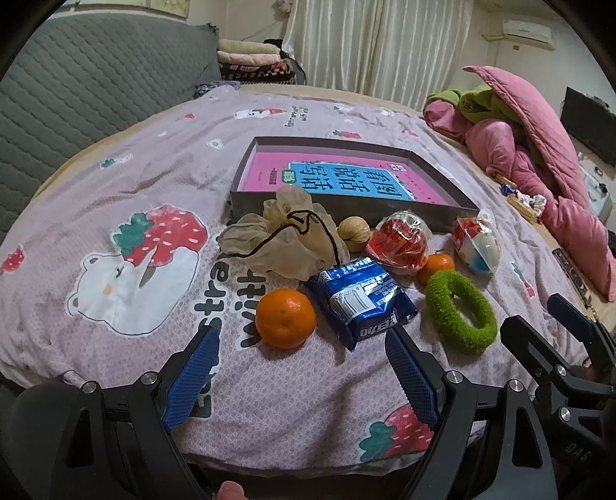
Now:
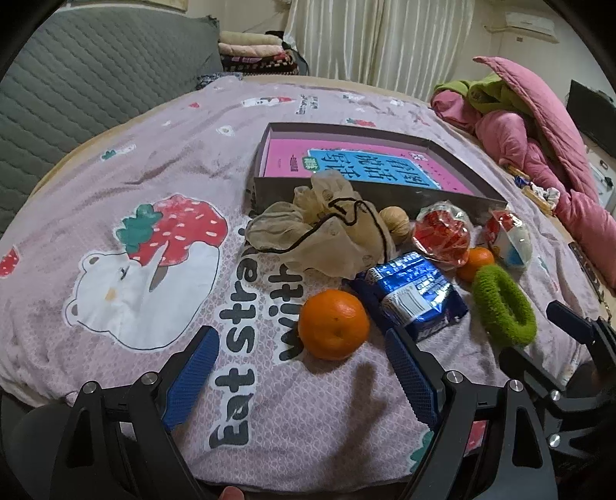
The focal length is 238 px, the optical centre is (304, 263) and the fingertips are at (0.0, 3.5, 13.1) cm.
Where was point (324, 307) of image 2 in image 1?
[275, 303]
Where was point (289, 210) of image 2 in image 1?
[256, 221]
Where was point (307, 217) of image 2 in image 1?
[270, 227]
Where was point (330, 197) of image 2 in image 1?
[288, 209]
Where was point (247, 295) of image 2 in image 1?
[218, 292]
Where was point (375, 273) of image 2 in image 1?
[325, 275]
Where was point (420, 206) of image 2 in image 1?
[383, 215]
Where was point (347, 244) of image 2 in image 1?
[300, 250]
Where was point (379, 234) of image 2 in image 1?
[330, 241]
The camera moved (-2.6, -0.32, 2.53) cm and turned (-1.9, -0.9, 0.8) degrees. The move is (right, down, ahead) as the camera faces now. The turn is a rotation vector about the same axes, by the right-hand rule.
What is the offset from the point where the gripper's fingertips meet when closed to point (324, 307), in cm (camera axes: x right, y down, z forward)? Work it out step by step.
Match in image 1: (275, 303)
Lens distortion: small
Without the rotation = (275, 303) rotated by (1.9, 0.9, -0.8) degrees = (279, 295)
Disparity in x = 279 - 324 = -45 px
Pixels from centre = 279 - 304 = -25 px
Depth = (focal length * move right - pixels from centre * move ahead) / disparity = (238 * (-2.6) - (-25) * 2.53) / (-45) = (-618.8 - (-63.25)) / (-45) = -555.55 / (-45) = 12.3 cm
Right of the camera = (x - centre x) * depth / focal length = (324 - 304) * 12.3 / 238 = 1.0 cm
Down from the camera = (y - centre y) * depth / focal length = (307 - 263) * 12.3 / 238 = 2.3 cm
From the fingertips = (right, down, depth) - fingertips = (1.0, 2.3, 12.3) - (0.0, 3.5, 13.1) = (1.0, -1.2, -0.8) cm
Between the fingers? maybe
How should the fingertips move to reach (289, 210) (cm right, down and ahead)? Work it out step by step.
Match in image 1: (256, 221)
Lens distortion: small
Without the rotation = (256, 221) rotated by (1.9, 0.9, -0.8) degrees = (259, 214)
Disparity in x = 259 - 289 = -30 px
Pixels from centre = 259 - 304 = -45 px
Depth = (focal length * move right - pixels from centre * move ahead) / disparity = (238 * (-2.6) - (-45) * 2.53) / (-30) = (-618.8 - (-113.85)) / (-30) = -504.95 / (-30) = 16.8 cm
Right of the camera = (x - centre x) * depth / focal length = (289 - 304) * 16.8 / 238 = -1.1 cm
Down from the camera = (y - centre y) * depth / focal length = (210 - 263) * 16.8 / 238 = -3.7 cm
From the fingertips = (right, down, depth) - fingertips = (-1.1, -3.7, 16.8) - (0.0, 3.5, 13.1) = (-1.1, -7.2, 3.7) cm
Between the fingers? no
